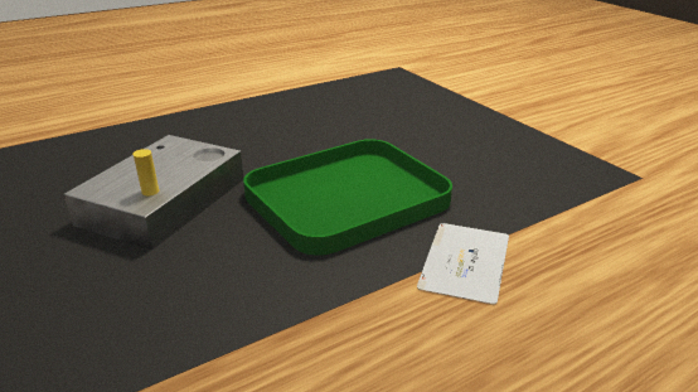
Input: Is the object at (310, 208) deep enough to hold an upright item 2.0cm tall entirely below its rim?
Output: no
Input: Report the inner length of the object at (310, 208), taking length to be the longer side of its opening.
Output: 14.2cm
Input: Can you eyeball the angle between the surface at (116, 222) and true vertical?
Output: 0°
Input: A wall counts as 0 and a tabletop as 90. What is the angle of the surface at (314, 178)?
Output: 90°
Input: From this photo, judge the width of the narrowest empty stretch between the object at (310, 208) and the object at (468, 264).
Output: 1.4cm
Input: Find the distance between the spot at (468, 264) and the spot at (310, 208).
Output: 13.8cm
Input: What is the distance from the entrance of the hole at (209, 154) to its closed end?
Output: 0.4cm
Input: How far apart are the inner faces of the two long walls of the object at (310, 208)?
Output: 11.8cm
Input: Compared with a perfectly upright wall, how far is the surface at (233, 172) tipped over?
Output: 0°
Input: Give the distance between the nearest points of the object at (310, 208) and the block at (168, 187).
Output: 1.4cm
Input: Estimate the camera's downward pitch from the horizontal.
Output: 30°
